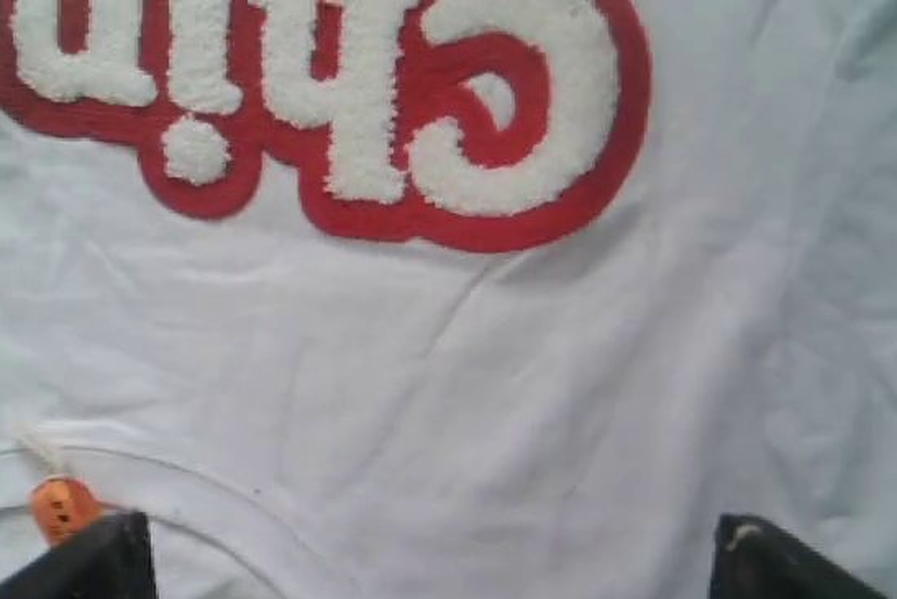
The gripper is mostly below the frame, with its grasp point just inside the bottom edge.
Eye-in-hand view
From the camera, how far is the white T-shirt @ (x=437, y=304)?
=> 24 centimeters.
